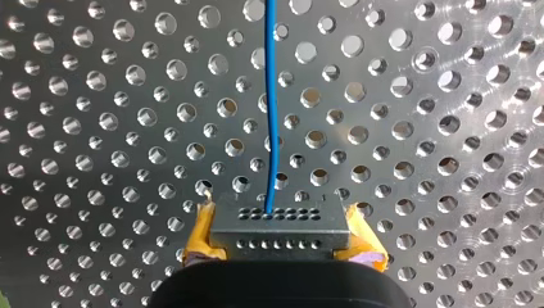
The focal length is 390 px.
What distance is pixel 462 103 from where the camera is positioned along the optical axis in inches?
6.78

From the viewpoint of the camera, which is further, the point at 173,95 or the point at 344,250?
the point at 173,95

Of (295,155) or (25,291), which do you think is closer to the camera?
(295,155)

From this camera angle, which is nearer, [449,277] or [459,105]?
[459,105]

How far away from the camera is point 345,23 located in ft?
0.540

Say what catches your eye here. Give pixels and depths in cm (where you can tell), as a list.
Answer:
- blue cable (272, 96)
- connector (276, 222): 11.4 cm

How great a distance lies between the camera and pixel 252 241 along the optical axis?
11.2 cm

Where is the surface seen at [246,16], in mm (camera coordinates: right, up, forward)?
(-12, 64, 167)

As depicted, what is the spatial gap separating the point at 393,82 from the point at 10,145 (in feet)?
0.638

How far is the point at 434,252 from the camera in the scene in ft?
0.660

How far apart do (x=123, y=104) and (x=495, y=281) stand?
211mm

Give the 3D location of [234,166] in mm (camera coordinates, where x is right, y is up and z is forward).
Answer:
(-20, -1, 194)

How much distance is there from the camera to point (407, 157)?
18.3 centimetres

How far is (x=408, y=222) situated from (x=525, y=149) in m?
0.062

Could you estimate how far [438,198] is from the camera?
190 millimetres

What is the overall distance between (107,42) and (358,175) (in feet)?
0.441

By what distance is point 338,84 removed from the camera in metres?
0.174

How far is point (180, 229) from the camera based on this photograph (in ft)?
0.694
